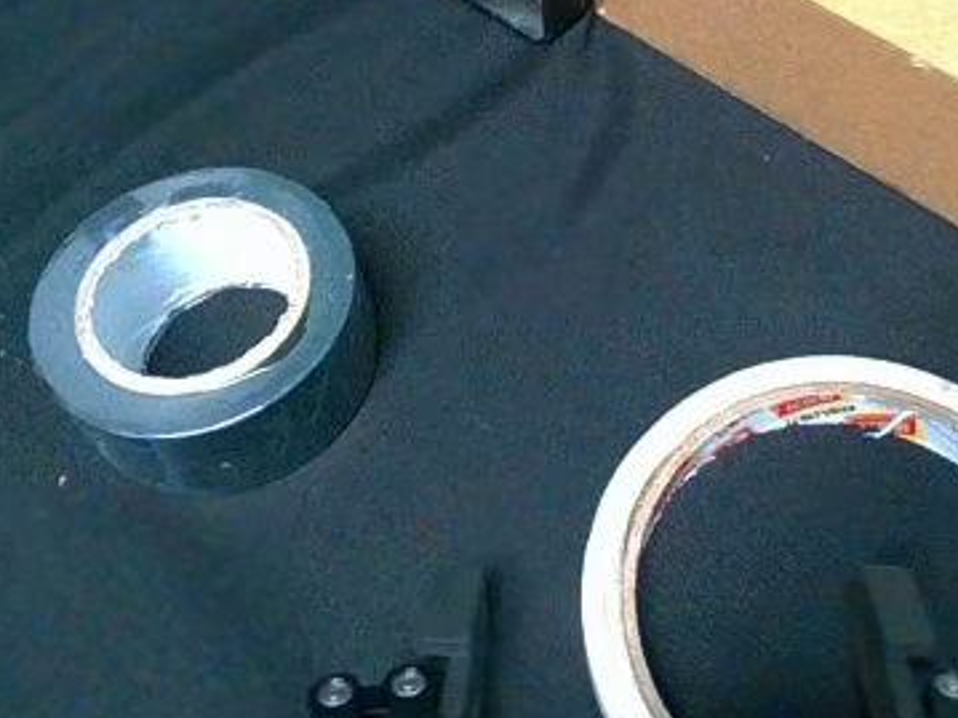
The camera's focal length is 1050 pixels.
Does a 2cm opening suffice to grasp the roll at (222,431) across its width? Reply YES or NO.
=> NO
